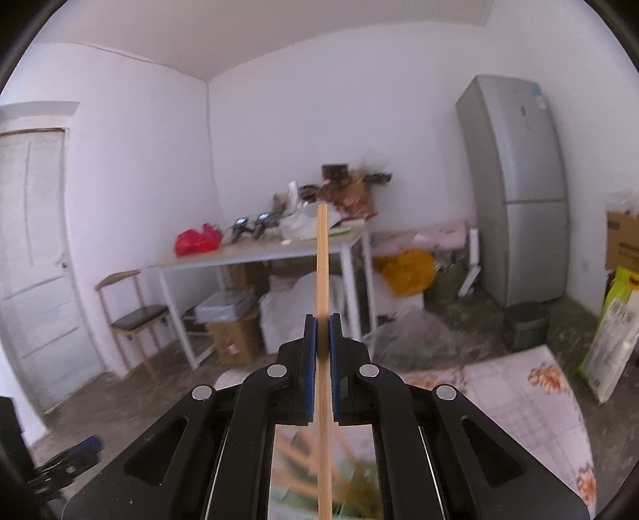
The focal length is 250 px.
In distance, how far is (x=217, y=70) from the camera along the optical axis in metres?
1.94

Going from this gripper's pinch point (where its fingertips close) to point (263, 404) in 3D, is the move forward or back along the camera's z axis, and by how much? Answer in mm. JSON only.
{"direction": "back", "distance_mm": 69}

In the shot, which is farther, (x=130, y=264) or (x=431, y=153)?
(x=431, y=153)

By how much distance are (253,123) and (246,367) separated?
2.17 m

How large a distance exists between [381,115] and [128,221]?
2.23m

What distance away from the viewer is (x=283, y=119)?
200.5 centimetres

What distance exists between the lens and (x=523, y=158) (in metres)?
1.06

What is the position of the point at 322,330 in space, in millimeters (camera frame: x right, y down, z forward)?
(-2, 32, 115)

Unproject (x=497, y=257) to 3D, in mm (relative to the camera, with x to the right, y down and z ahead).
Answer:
(1200, -43, 1431)

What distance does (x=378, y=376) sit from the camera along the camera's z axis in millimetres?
73

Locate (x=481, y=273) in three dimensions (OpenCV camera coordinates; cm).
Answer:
(127.2, 8.1, 172.8)

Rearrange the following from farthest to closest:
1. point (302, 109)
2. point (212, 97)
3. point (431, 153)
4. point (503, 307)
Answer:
point (212, 97) > point (302, 109) > point (431, 153) > point (503, 307)

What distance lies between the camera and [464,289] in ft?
5.56

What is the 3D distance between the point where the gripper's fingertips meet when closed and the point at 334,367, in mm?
50

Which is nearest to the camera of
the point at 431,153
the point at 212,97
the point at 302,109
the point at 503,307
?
the point at 503,307

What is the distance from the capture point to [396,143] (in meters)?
1.79

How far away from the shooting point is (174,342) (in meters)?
1.68

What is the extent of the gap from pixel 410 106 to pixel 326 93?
0.76 m

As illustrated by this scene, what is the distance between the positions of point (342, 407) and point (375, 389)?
0.01 meters

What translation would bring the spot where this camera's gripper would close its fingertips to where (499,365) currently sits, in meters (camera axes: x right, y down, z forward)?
(0.352, 0.173, 0.251)

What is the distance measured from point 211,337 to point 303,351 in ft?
6.39

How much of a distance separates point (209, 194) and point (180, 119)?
2.961 feet

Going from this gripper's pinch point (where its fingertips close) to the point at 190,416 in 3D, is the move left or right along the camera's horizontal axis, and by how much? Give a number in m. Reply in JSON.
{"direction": "left", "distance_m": 0.040}

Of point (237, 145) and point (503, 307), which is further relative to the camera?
point (237, 145)

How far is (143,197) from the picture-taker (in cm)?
156.6

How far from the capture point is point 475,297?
166.2 centimetres

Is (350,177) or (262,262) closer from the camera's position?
(350,177)
